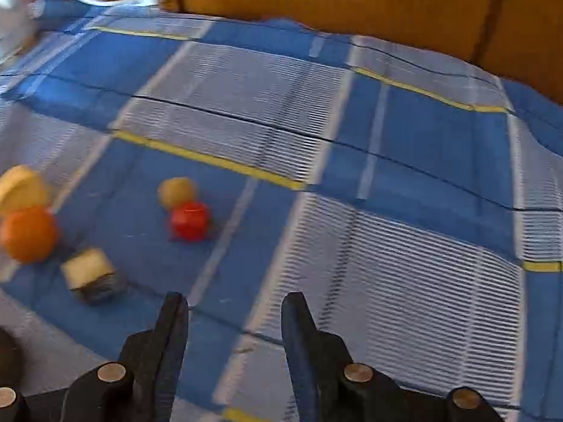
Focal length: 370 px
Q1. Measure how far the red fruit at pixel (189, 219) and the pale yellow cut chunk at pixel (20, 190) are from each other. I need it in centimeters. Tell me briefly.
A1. Close to 13.6 centimeters.

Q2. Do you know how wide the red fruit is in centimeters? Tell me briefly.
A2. Somewhere near 2.5 centimeters.

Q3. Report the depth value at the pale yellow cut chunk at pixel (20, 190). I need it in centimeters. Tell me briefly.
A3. 24.4 centimeters or so.

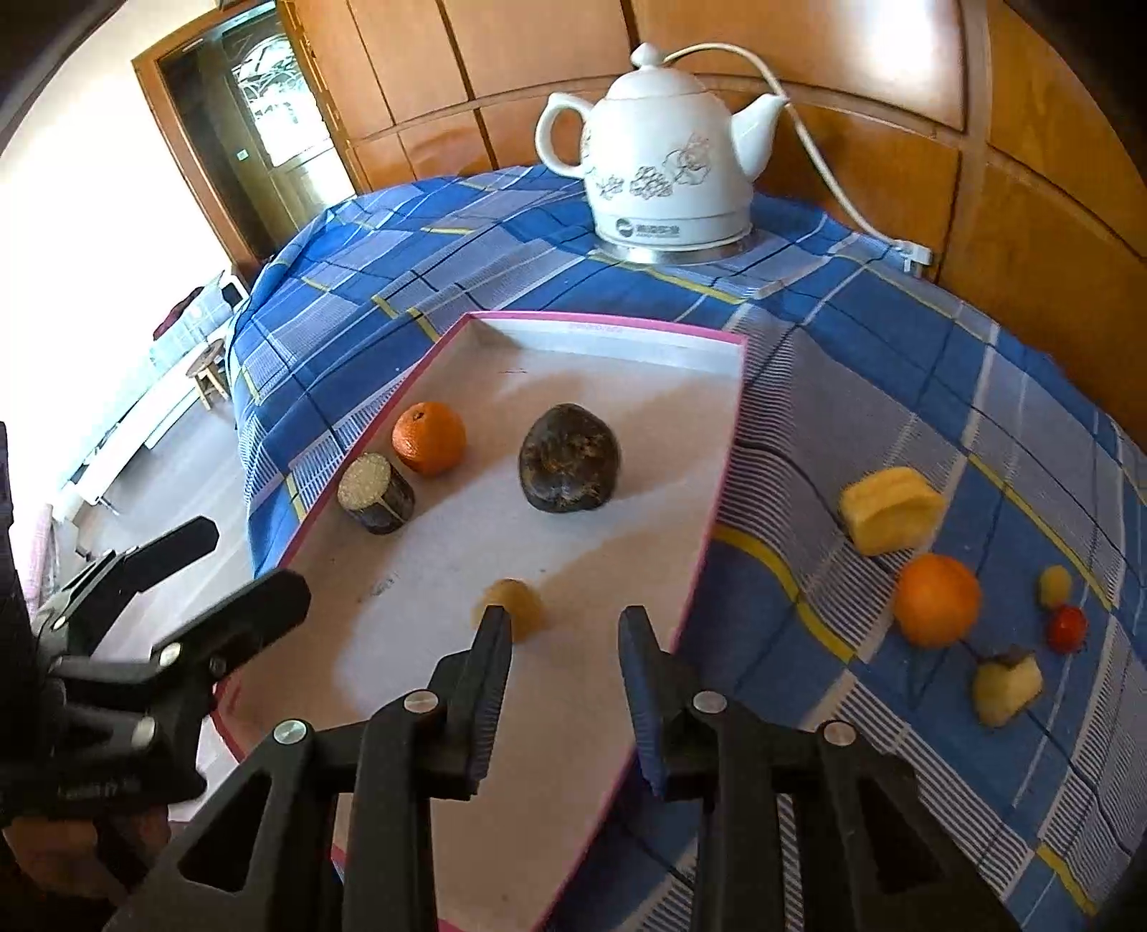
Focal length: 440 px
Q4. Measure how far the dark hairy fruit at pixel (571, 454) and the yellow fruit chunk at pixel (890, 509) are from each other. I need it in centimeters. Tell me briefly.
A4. Close to 14.5 centimeters.

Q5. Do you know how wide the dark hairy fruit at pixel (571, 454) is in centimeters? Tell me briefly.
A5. Somewhere near 4.6 centimeters.

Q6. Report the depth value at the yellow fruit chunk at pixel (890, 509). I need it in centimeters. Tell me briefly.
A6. 15.4 centimeters or so.

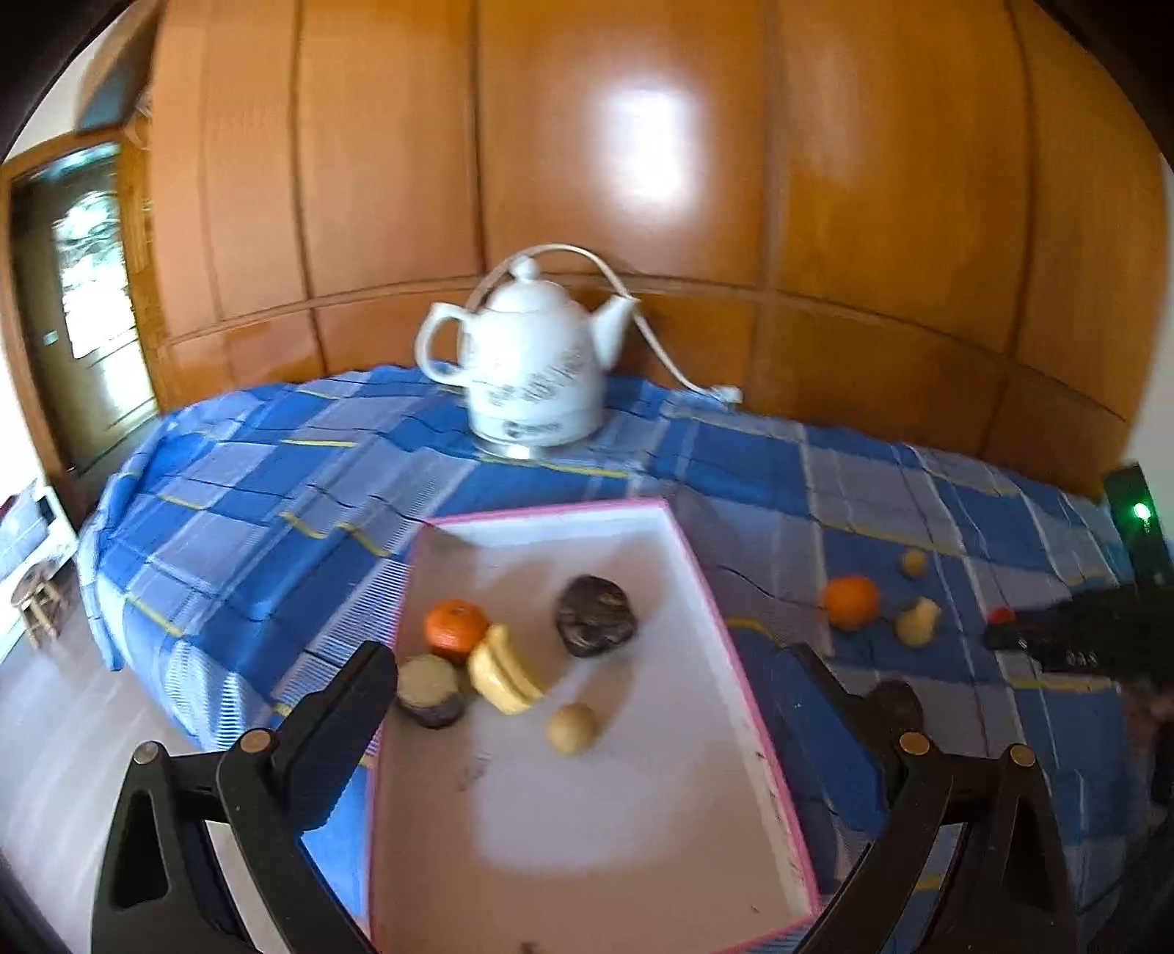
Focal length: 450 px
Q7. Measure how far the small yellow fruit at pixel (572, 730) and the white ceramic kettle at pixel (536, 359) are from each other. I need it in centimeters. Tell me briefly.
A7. Close to 32.7 centimeters.

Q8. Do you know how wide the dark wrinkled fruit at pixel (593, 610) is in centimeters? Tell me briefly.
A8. Somewhere near 4.4 centimeters.

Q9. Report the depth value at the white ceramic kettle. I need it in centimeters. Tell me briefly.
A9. 40.8 centimeters or so.

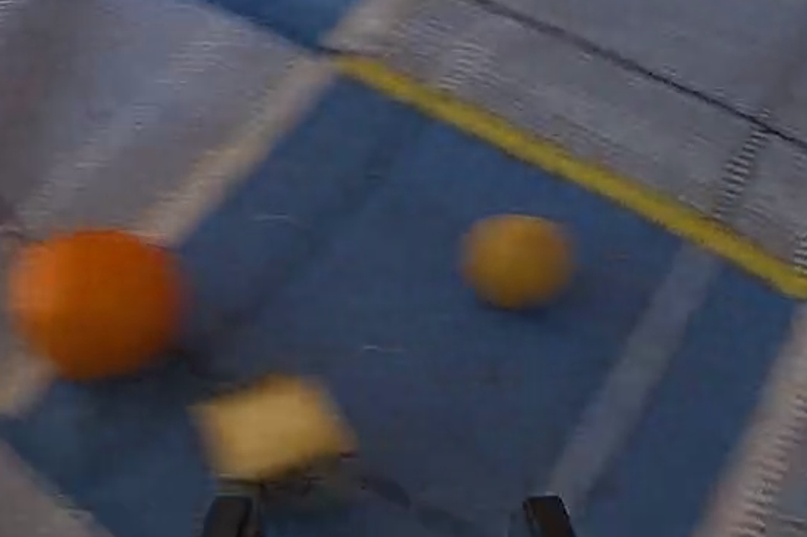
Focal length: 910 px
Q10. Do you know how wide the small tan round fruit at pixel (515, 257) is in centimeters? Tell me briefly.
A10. Somewhere near 2.9 centimeters.

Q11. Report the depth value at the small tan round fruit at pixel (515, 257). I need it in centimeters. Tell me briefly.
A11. 22.9 centimeters or so.

